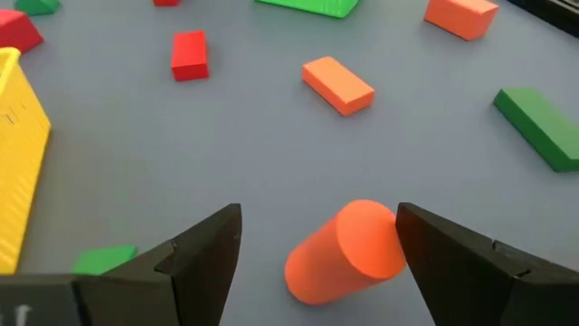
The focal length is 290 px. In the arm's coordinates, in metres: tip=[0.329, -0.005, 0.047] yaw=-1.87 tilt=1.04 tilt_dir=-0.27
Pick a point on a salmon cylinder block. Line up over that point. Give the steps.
Salmon cylinder block: at (348, 249)
Spot straight below the gripper: (319, 224)
Offset right in the picture ≈ 0.009 m
Offset up in the picture ≈ -0.014 m
Picture right, in the arm's axes = (cos(yaw), sin(yaw)) = (cos(-1.87), sin(-1.87)) = (-0.295, -0.956)
Picture up, in the arm's axes = (-sin(yaw), cos(yaw)) = (0.956, -0.295)
Move = offset right × picture right + offset up × picture up = 0.009 × (-0.295, -0.956) + (-0.014) × (0.956, -0.295) = (-0.016, -0.004) m
Target = tip + move = (0.329, -0.005) + (-0.016, -0.004) = (0.313, -0.009) m
Length of the move = √((-0.016)² + (-0.004)²) = 0.016 m
Already lined up (within 0.02 m)? 0.016 < 0.02, so yes
